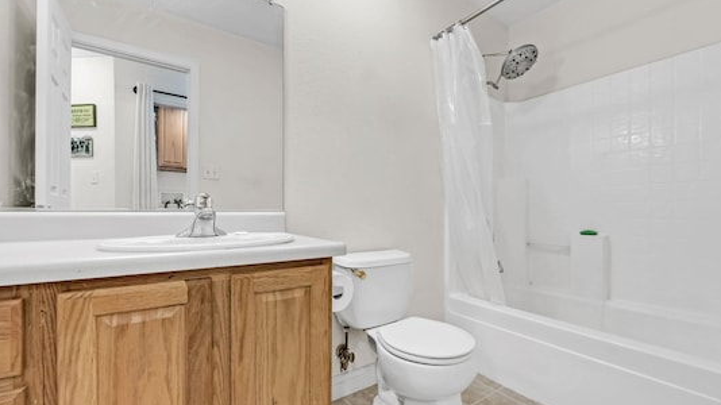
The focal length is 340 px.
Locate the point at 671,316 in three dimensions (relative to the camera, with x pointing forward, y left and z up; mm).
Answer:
(1659, -1666, -610)

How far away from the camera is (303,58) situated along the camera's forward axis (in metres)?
1.61

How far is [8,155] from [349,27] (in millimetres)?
1410

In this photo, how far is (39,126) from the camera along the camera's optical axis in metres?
1.16

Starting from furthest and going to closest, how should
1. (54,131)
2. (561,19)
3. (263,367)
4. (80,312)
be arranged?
(561,19)
(54,131)
(263,367)
(80,312)

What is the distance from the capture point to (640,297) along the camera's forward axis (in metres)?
1.80

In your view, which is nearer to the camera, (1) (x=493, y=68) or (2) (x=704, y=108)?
(2) (x=704, y=108)

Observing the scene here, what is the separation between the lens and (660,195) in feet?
5.77

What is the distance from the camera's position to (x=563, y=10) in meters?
2.24

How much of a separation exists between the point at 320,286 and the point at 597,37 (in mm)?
2366

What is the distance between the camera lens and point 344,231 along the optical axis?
170cm

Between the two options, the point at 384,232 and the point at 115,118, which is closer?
the point at 115,118

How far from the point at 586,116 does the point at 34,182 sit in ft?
9.02

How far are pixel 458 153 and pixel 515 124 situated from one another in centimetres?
98

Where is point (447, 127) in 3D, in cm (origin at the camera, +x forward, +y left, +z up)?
(189, -51, 43)

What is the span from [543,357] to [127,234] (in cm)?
181

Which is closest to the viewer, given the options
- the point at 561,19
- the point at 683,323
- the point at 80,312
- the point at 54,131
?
the point at 80,312

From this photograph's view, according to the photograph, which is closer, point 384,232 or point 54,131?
point 54,131

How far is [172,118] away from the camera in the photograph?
1365 mm

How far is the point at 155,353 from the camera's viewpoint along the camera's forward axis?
2.54 feet

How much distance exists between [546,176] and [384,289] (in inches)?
61.4

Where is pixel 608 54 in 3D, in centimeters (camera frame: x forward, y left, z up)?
(202, -157, 93)

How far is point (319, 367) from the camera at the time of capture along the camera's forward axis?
98cm
